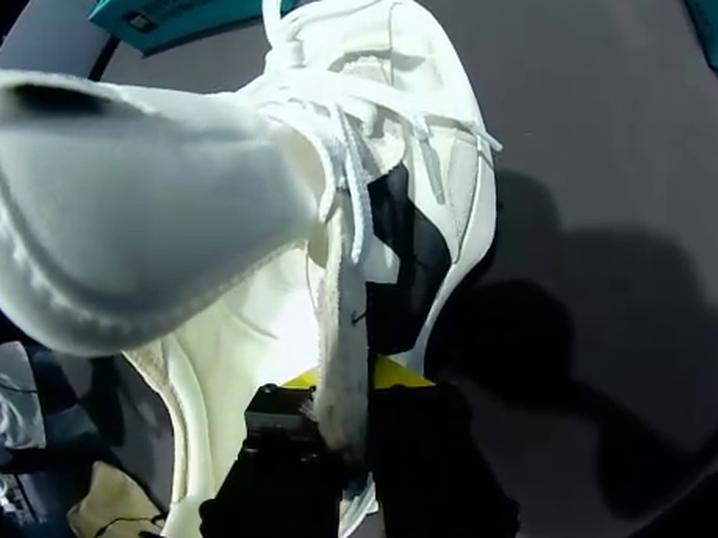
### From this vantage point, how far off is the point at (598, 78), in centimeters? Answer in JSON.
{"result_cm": 15.5}

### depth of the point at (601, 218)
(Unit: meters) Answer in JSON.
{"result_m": 0.156}

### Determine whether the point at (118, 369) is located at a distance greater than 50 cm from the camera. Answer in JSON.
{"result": false}

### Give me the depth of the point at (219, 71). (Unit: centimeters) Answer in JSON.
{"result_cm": 29.8}

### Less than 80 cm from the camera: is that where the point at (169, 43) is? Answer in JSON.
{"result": true}

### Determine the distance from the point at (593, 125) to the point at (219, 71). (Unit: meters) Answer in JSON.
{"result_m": 0.362}

